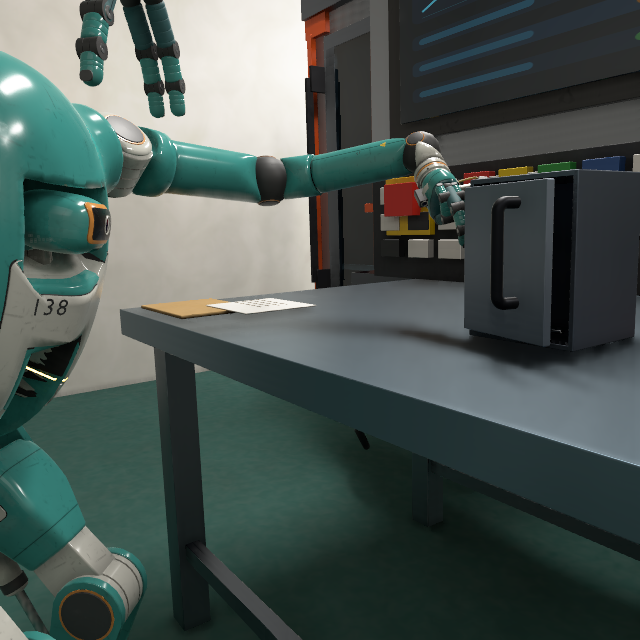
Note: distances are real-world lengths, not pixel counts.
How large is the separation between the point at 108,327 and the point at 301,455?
1.77 m

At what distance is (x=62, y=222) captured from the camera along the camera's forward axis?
680 mm

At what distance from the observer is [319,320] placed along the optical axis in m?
1.16

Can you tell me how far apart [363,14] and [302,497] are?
228.7 cm

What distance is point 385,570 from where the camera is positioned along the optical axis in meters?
1.70

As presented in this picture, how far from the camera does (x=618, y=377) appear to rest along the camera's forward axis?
2.233 ft

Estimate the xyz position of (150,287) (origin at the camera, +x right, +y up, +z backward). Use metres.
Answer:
(-1.077, 0.207, -3.861)

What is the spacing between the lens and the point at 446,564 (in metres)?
1.72

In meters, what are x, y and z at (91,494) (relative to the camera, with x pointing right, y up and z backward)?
(-0.847, -0.647, -2.251)

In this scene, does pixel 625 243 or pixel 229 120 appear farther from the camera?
pixel 229 120

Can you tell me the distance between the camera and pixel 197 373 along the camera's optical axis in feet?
13.42

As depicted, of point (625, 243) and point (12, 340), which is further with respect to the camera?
point (625, 243)

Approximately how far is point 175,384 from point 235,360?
0.48 m

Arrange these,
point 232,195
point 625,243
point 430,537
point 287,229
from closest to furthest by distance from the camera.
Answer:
point 625,243 → point 232,195 → point 430,537 → point 287,229

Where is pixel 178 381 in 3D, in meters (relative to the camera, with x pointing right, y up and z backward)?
(-0.323, -0.140, -1.388)

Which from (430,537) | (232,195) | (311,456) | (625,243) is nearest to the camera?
(625,243)

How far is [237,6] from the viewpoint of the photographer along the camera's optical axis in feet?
13.11

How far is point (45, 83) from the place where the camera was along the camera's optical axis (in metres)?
0.70

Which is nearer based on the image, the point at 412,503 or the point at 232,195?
the point at 232,195

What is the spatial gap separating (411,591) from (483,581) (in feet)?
0.66

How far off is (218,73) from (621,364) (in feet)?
12.39

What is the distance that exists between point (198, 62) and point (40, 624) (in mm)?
3648

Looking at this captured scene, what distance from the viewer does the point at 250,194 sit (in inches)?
44.14
